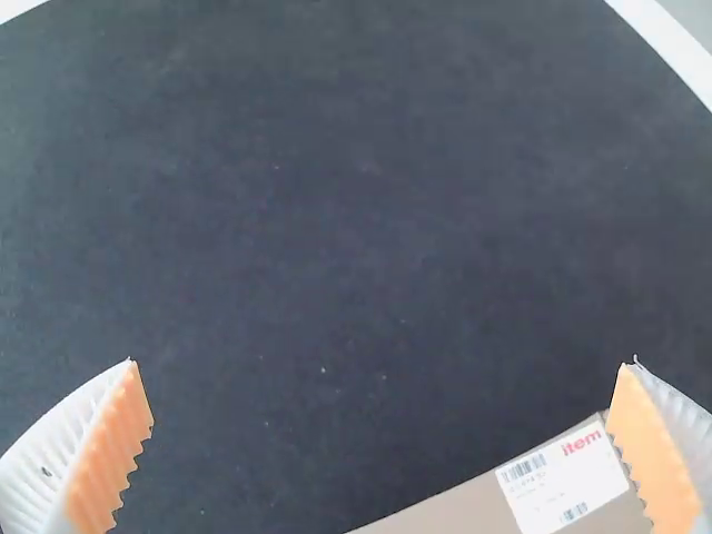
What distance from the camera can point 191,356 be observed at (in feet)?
1.331

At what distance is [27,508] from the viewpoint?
0.251ft

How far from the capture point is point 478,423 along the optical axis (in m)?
0.403

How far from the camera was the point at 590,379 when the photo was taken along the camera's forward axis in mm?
424

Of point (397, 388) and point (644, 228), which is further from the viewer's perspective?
point (644, 228)

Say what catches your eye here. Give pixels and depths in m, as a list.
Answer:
- white label (549,476): 0.290 m

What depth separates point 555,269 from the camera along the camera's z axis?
0.468 meters

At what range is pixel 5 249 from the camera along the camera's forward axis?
1.404 ft

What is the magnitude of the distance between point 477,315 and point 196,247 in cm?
21.6

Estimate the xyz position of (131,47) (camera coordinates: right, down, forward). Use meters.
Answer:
(-0.267, -0.244, 0.556)

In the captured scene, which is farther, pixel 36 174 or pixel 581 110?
pixel 581 110

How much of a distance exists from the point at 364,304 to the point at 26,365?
10.47 inches

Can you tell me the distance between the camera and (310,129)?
0.513 meters

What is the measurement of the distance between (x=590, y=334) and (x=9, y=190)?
20.27 inches

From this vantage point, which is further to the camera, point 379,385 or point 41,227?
point 41,227

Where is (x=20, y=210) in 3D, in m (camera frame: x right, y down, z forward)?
(-0.321, -0.059, 0.448)

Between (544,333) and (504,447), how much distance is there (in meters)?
0.094

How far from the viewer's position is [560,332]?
0.441 metres
